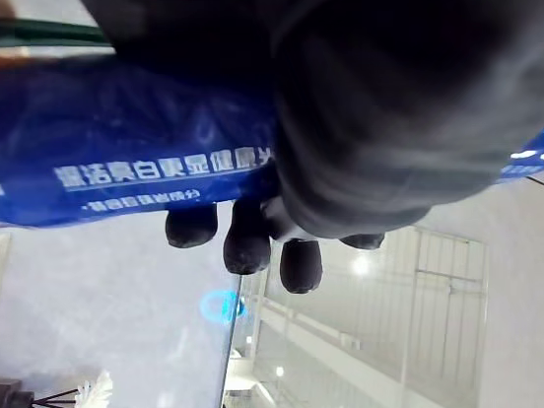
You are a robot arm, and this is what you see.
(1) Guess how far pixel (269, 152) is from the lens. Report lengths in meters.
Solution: 0.072
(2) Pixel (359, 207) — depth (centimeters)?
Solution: 7.0
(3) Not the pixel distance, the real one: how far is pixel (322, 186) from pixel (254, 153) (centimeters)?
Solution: 1.7
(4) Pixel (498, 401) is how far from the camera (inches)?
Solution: 24.1
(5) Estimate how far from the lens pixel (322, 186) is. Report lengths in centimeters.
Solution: 6.6
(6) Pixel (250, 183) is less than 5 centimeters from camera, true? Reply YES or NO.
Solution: NO
